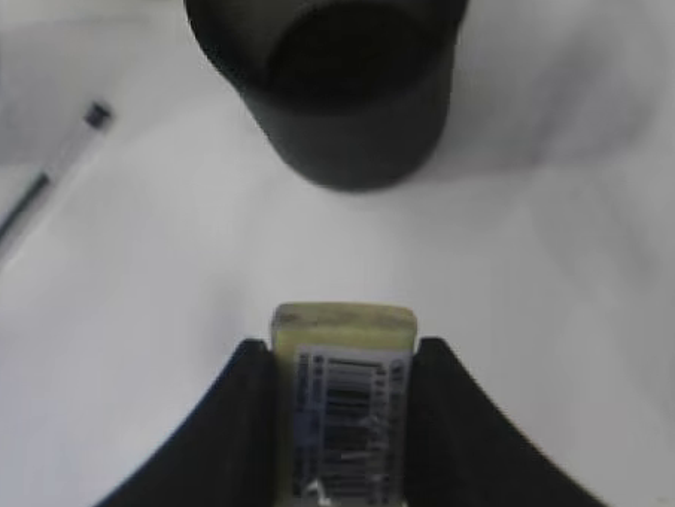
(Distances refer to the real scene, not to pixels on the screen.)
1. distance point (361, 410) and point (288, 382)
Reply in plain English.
Somewhere around 0.4 inches.
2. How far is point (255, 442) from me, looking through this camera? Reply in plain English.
The depth is 3.7 inches.
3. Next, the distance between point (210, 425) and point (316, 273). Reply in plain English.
Roughly 8.1 inches.
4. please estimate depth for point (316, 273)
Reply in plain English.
It's about 11.7 inches away.
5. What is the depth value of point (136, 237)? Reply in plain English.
12.1 inches from the camera.
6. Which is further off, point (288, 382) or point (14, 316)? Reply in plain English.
Point (14, 316) sits farther back.
